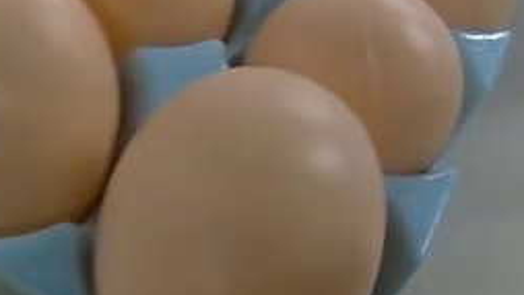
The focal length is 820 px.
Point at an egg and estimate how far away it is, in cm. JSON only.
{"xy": [240, 225], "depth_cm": 9.6}
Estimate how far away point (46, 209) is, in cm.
11.6
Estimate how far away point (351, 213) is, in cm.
10.1
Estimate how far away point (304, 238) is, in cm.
9.7
